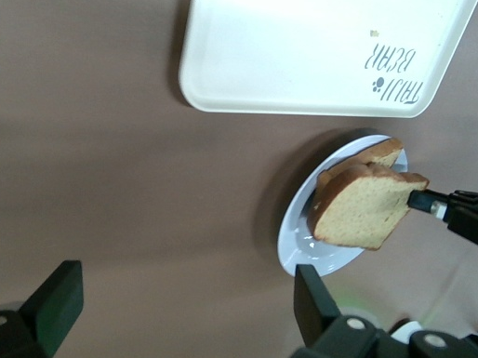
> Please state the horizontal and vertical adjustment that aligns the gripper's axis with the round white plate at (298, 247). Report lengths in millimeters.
124 right, then 97 down
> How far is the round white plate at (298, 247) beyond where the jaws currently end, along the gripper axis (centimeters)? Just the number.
30.2
